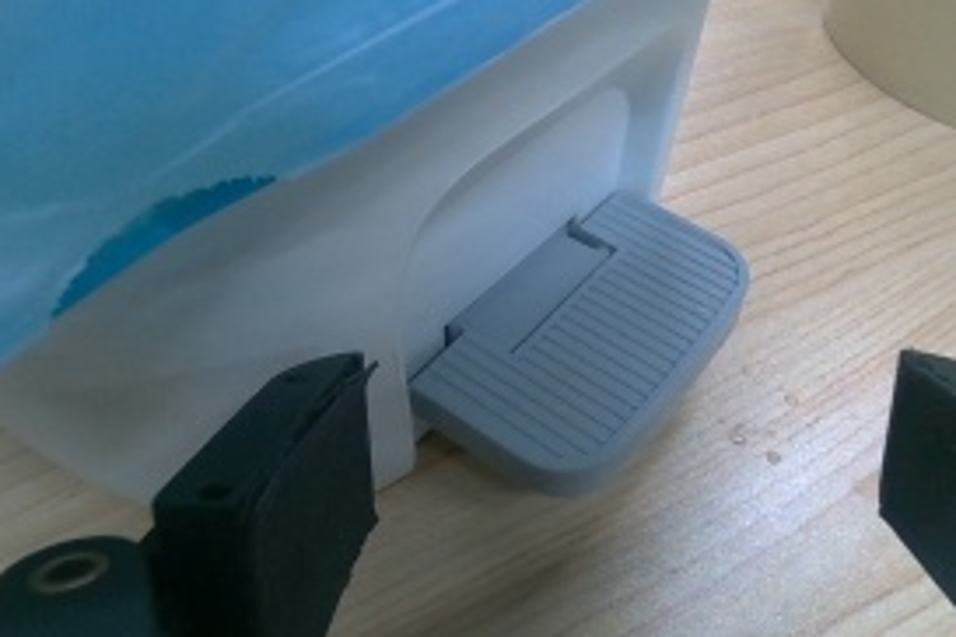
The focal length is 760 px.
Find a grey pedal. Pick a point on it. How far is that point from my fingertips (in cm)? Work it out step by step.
Where the fingertips would meet: pixel (611, 407), depth ≈ 11.4 cm
Grey pedal: pixel (586, 337), depth ≈ 14.5 cm
Ahead = object depth - fingertip depth = 14.5 - 11.4 = 3.1 cm
Right of the fingertips ≈ -0.2 cm
Down from the fingertips ≈ -1.1 cm
Total distance = √(ahead² + right² + down²) = √(3.1² + (-0.2)² + (-1.1)²) = 3.3 cm
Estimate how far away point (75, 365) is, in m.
0.10
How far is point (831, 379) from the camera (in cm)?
17.7
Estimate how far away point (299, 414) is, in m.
0.08
